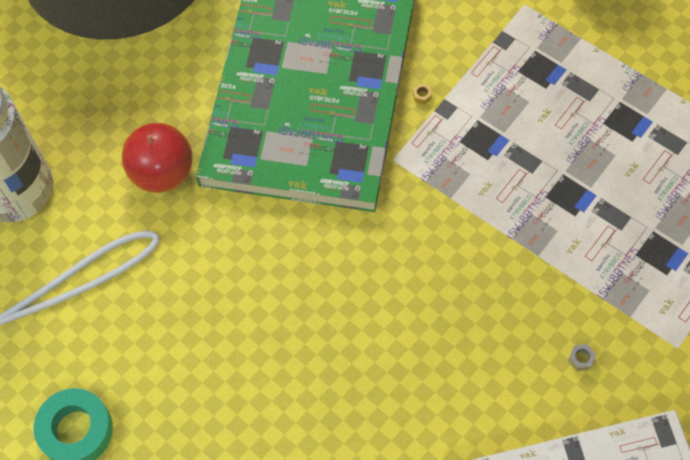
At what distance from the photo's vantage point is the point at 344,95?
1.098 metres

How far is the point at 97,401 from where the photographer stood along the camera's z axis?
986mm

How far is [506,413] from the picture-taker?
98.9 cm

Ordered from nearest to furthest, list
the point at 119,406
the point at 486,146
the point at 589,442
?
1. the point at 589,442
2. the point at 119,406
3. the point at 486,146

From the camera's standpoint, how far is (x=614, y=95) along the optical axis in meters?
1.110

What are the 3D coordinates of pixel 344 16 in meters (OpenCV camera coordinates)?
(0.000, -0.200, 1.134)

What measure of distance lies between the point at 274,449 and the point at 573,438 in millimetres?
240

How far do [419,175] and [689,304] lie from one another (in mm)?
259

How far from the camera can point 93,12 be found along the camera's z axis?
1115mm

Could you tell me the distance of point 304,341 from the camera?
3.352 feet

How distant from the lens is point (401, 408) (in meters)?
0.994

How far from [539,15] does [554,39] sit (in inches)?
1.20

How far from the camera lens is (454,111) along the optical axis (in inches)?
43.68

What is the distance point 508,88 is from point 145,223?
1.163 ft

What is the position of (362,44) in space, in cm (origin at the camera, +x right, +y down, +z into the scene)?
(1.6, -17.2, 112.1)

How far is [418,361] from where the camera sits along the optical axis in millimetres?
1011

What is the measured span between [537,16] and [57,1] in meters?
0.449

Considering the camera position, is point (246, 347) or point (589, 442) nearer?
point (589, 442)

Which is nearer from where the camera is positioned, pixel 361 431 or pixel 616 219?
pixel 361 431

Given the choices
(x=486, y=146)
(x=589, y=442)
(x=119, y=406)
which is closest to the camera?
(x=589, y=442)

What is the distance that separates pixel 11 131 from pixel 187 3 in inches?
10.42

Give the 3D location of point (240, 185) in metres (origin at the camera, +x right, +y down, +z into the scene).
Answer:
(-0.093, -0.039, 1.074)
